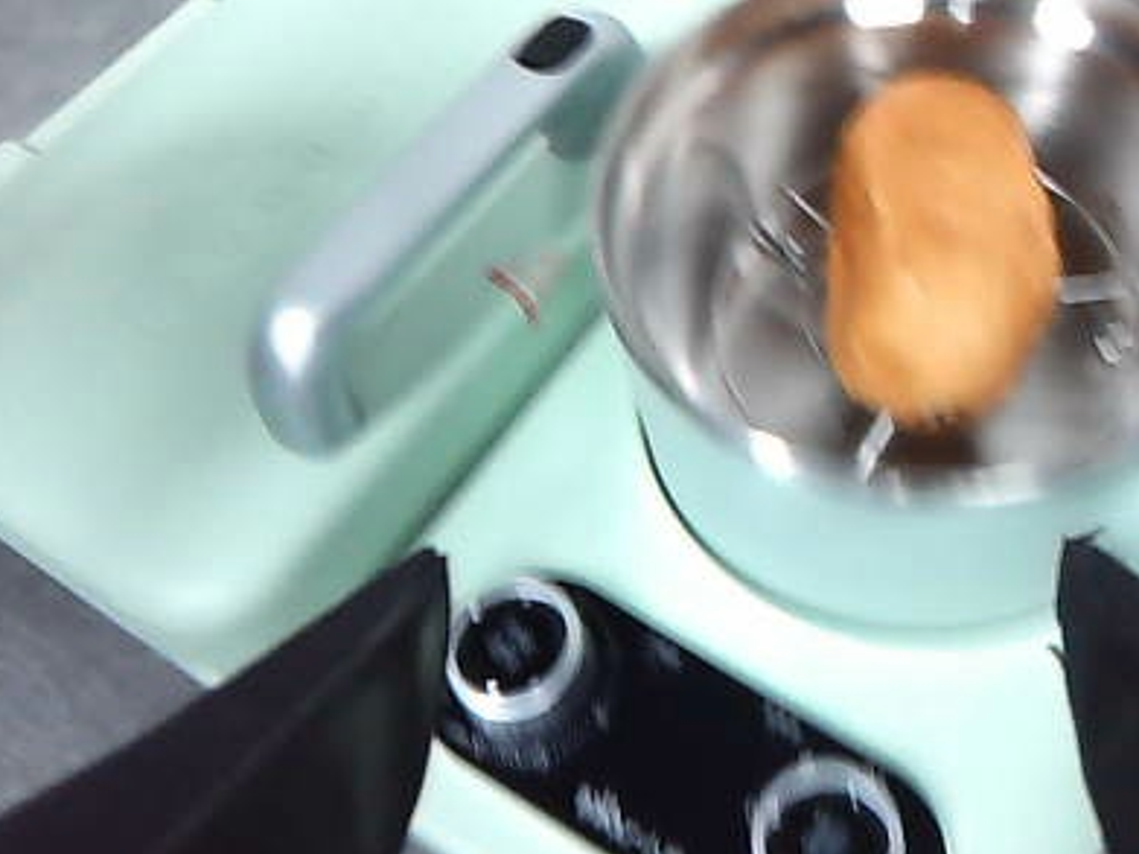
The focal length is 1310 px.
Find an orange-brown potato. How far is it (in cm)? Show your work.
Pixel: (942, 220)
Endpoints: (831, 246), (1058, 256)
Size in pixels = sqrt((1058 - 831)**2 + (256 - 246)**2) = 227 px
True size ~ 5.3 cm
Distance = focal length * true size / size in pixels = 1310 * 5.3 / 227 = 30.6 cm
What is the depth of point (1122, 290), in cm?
33.6
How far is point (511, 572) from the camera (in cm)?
34.0
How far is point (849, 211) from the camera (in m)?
0.310
